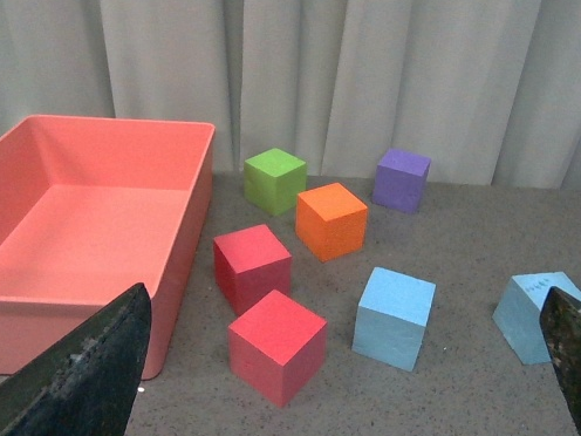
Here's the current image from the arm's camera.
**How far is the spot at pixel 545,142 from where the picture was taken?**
26.7 in.

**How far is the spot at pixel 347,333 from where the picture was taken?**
18.0 in.

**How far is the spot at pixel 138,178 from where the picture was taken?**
25.6 in.

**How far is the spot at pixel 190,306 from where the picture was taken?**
18.8 in.

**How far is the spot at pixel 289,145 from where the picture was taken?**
27.2 in.

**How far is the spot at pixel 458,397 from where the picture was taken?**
15.8 in.

